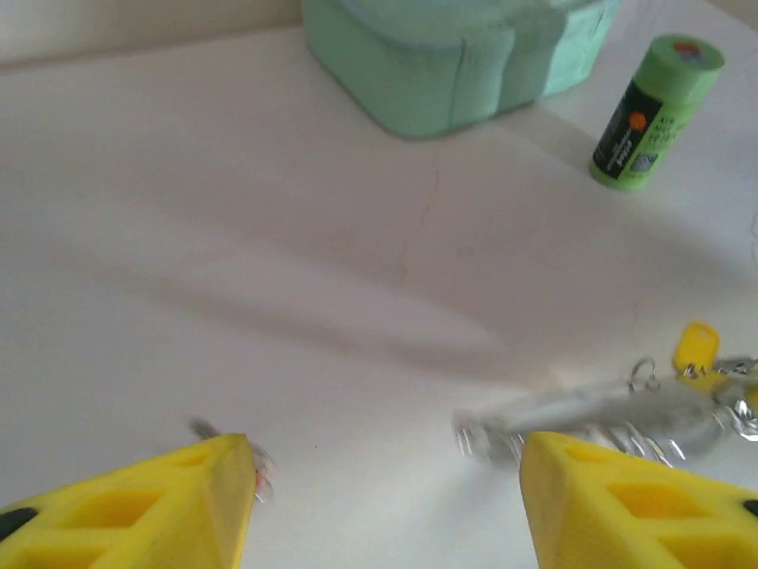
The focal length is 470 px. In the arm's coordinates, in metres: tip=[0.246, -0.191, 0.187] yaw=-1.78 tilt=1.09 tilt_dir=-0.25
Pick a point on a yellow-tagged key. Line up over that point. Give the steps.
Yellow-tagged key: pixel (699, 344)
Going straight down, the gripper lands at: (364, 560)
Offset right in the image ≈ 0.221 m
Offset up in the image ≈ 0.124 m
Image right, in the arm's axes = (cos(yaw), sin(yaw)) = (cos(-1.78), sin(-1.78)) = (-0.208, -0.978)
Image up, in the arm's axes = (-sin(yaw), cos(yaw)) = (0.978, -0.208)
Move = offset right × image right + offset up × image up = 0.221 × (-0.208, -0.978) + 0.124 × (0.978, -0.208) = (0.075, -0.242) m
Goal = tip + move = (0.246, -0.191) + (0.075, -0.242) = (0.321, -0.433) m
Distance to move = √(0.075² + (-0.242)²) = 0.253 m
Lined up before the move (within 0.02 m)? 0.253 ≥ 0.02, so no
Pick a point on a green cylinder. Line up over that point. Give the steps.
Green cylinder: pixel (680, 68)
Going straight down, the gripper lands at: (364, 560)
Offset right in the image ≈ 0.203 m
Offset up in the image ≈ 0.270 m
Image right, in the arm's axes = (cos(yaw), sin(yaw)) = (cos(-1.78), sin(-1.78)) = (-0.208, -0.978)
Image up, in the arm's axes = (-sin(yaw), cos(yaw)) = (0.978, -0.208)
Move = offset right × image right + offset up × image up = 0.203 × (-0.208, -0.978) + 0.270 × (0.978, -0.208) = (0.222, -0.255) m
Goal = tip + move = (0.246, -0.191) + (0.222, -0.255) = (0.468, -0.446) m
Distance to move = √(0.222² + (-0.255)²) = 0.338 m
Lined up before the move (within 0.02 m)? 0.338 ≥ 0.02, so no
